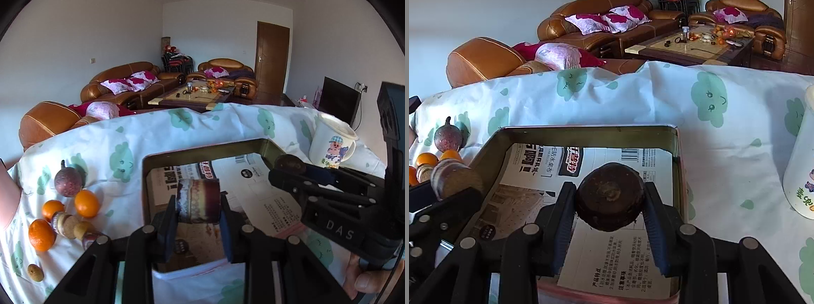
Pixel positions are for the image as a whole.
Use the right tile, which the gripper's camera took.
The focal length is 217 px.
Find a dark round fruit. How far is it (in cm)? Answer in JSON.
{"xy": [610, 202], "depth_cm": 10.1}
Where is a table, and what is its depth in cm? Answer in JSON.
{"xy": [727, 115], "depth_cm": 21.7}
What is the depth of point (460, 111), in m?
0.313
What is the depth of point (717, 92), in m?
0.220
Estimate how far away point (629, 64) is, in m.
1.456
